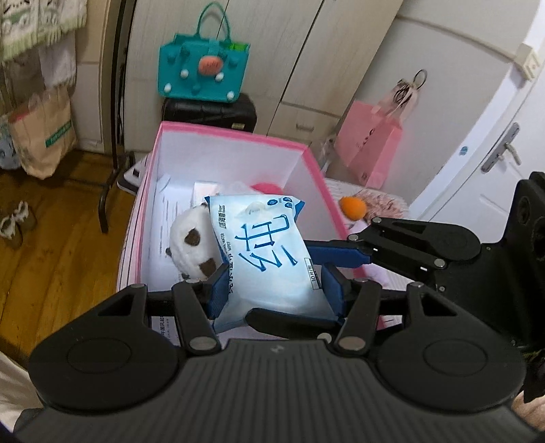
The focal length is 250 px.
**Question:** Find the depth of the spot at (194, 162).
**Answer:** 33cm.

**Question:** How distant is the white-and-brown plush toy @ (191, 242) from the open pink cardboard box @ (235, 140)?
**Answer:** 15cm.

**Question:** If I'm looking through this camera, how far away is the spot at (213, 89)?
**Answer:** 79cm.

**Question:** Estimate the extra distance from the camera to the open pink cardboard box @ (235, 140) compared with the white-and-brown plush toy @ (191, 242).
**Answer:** 8cm.

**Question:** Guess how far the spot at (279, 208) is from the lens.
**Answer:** 18cm.

